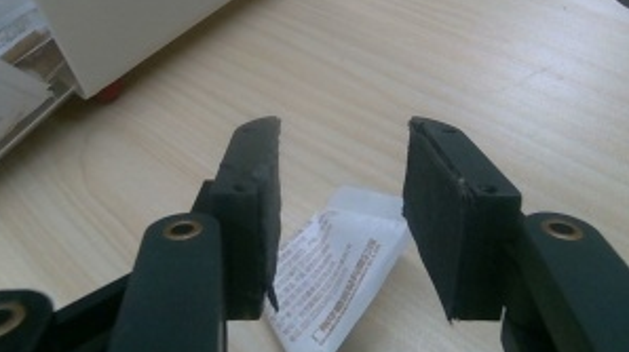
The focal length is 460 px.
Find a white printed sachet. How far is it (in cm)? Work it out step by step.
Location: (334, 262)
Opposite edges: (281, 342), (379, 195)
Span in the image = sqrt((379 - 281)^2 + (342 - 195)^2) = 177 px
Actual span: about 5.7 cm
Distance from the camera = focal length * actual span / span in the image = 460 * 5.7 / 177 = 14.8 cm
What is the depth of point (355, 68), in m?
0.232
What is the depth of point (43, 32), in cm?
17.8
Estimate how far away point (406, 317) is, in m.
0.150
